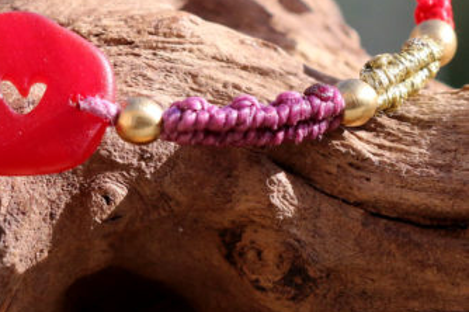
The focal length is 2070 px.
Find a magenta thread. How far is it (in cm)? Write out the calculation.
Location: (254, 118)
Edge pixels: (163, 127), (343, 110)
Apparent size = sqrt((343 - 163)^2 + (127 - 110)^2) = 181 px
Physical size: about 1.4 cm
Distance from the camera = focal length * physical size / apparent size = 2070 * 1.4 / 181 = 16.0 cm
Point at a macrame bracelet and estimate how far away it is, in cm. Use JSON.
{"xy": [69, 61], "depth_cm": 15.9}
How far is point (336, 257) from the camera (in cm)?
15.9
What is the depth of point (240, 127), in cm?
15.7
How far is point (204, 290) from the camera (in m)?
0.166
